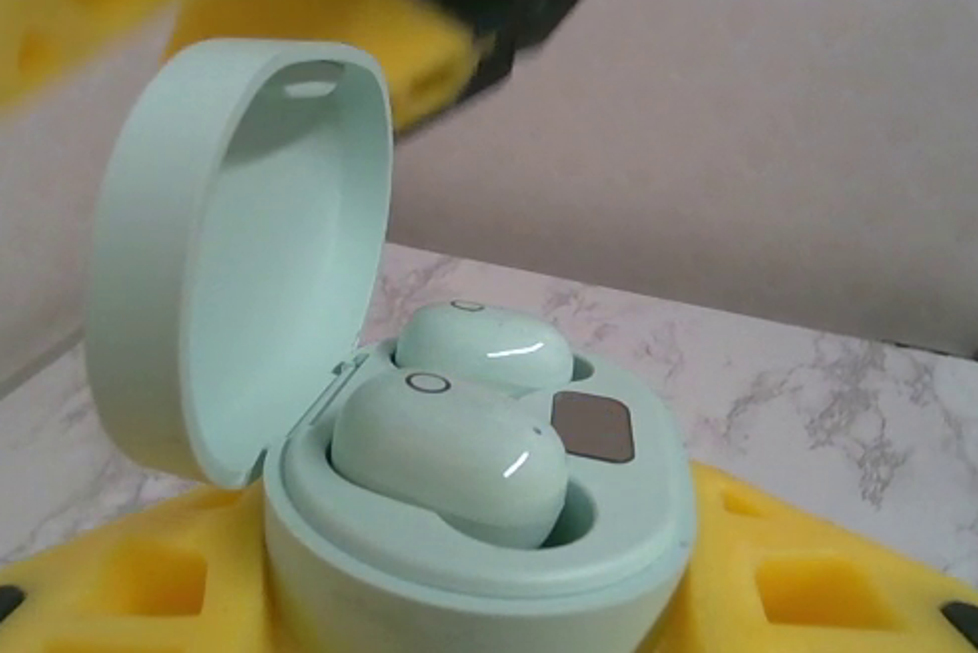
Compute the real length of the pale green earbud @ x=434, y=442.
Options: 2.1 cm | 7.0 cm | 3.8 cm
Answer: 2.1 cm
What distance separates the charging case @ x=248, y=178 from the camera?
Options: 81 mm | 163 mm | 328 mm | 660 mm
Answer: 81 mm
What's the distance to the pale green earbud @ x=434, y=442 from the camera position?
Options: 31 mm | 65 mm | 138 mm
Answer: 65 mm
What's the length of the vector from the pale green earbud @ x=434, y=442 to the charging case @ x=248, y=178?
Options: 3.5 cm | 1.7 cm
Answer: 3.5 cm
